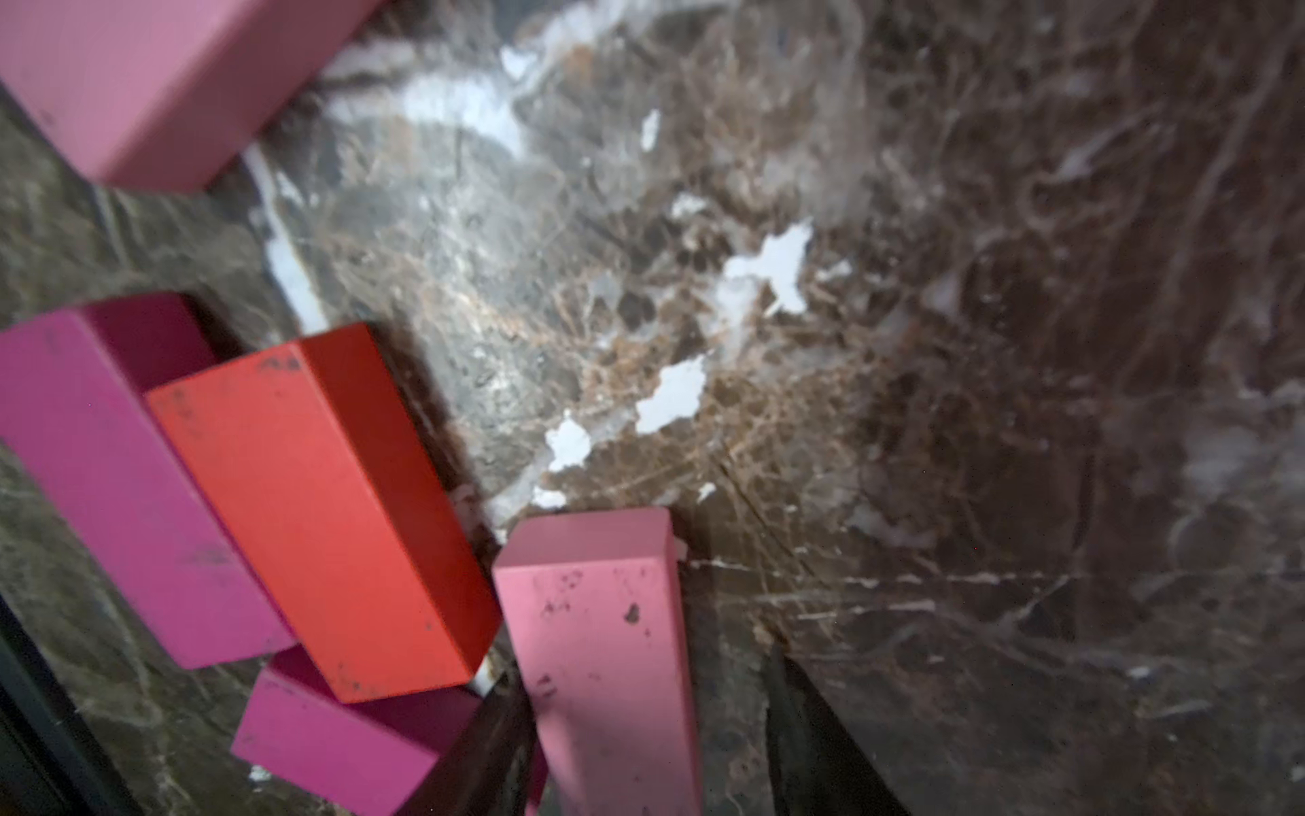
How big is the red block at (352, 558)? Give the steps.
Real span ≈ 6.0 cm
Edge pixels: (252, 354), (416, 690)
Apparent span = √((416 - 252)² + (690 - 354)²) = 374 px
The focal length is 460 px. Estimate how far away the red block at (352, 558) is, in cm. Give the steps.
Distance = focal length · real span / apparent span = 460 · 6.0 / 374 = 7.4 cm
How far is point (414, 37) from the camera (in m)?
0.062
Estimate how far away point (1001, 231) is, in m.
0.065
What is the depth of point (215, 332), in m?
0.079
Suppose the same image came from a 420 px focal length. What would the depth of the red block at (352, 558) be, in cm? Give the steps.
Distance = focal length · real span / apparent span = 420 · 6.0 / 374 = 6.7 cm
